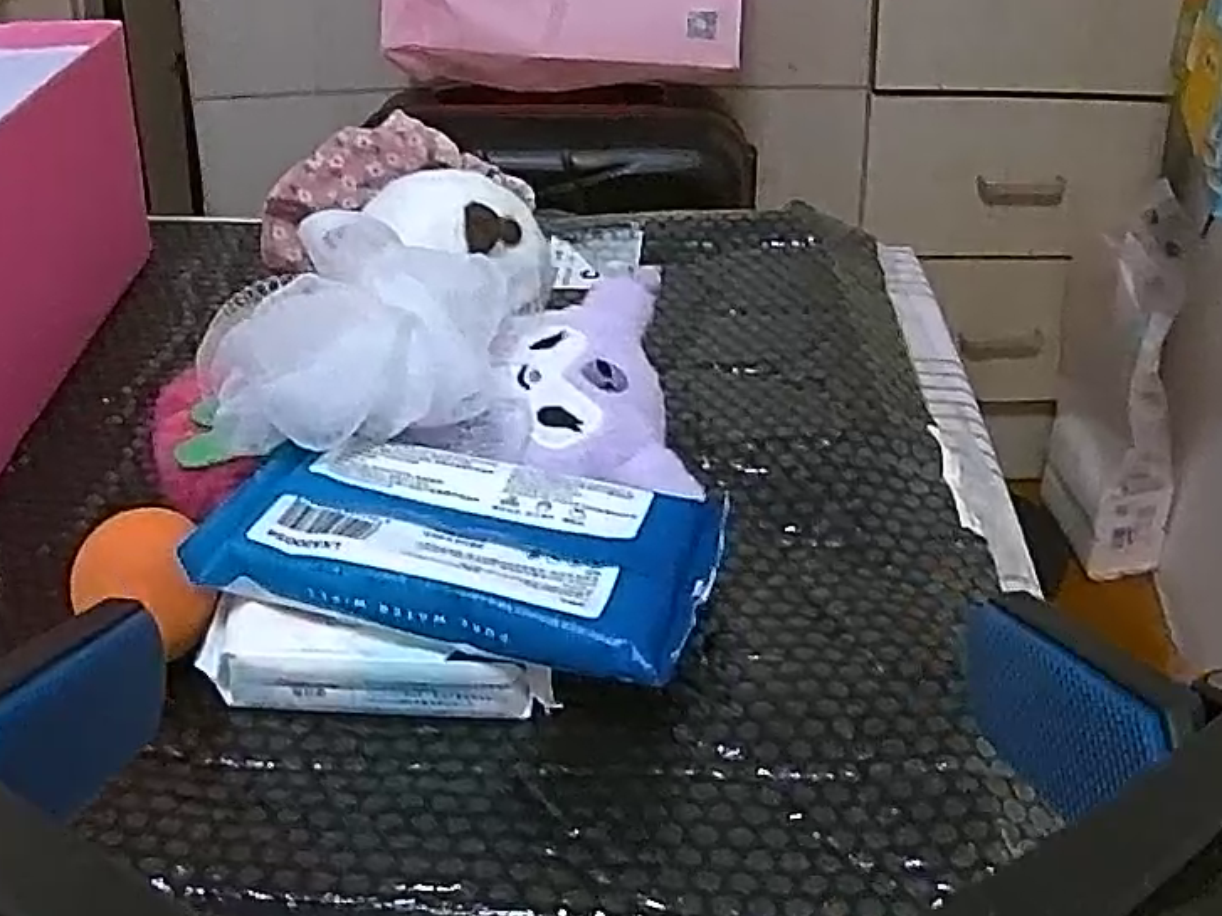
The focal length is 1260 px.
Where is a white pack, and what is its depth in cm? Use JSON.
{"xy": [379, 676], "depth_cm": 29.6}
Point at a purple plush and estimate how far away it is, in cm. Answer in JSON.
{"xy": [599, 382], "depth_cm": 37.7}
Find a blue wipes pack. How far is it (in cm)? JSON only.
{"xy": [469, 555], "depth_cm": 30.3}
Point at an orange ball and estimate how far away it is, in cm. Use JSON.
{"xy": [133, 558], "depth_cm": 30.7}
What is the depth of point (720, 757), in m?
0.290
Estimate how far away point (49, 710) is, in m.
0.098
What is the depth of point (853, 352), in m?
0.464
